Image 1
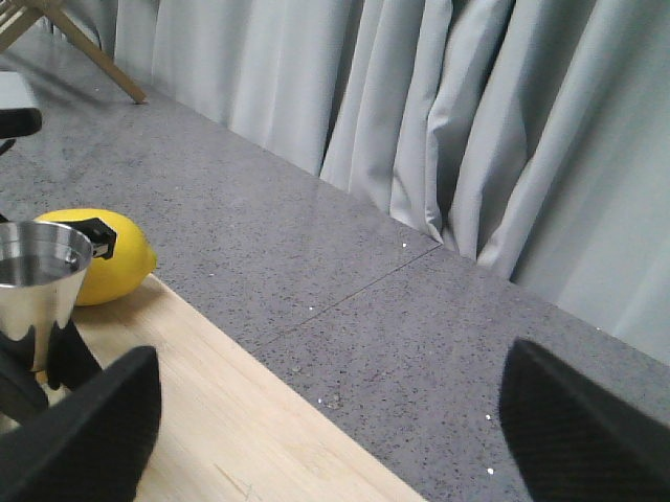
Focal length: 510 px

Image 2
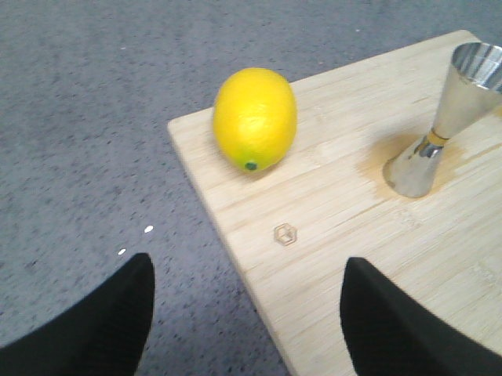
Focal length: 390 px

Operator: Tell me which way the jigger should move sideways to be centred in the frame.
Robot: left
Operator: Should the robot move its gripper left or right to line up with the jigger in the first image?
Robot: left
